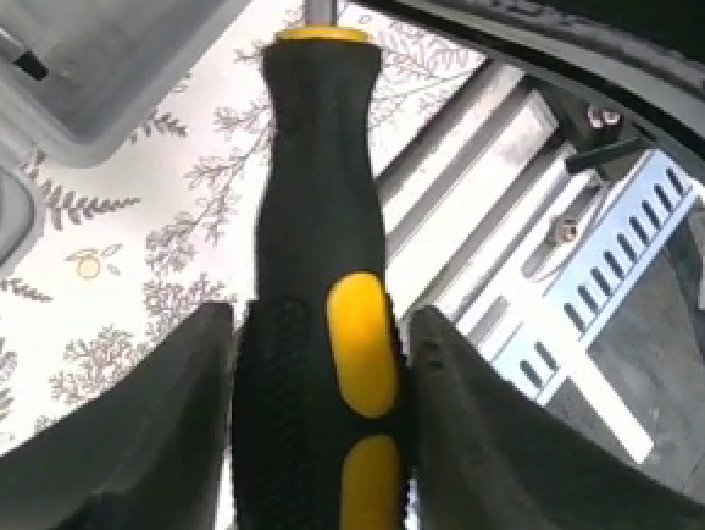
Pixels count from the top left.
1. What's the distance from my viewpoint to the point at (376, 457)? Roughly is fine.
0.13 m
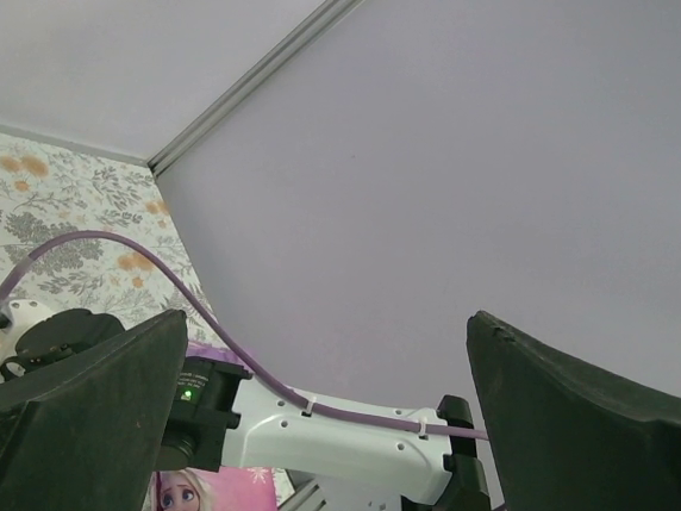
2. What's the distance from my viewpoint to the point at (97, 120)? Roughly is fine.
0.82 m
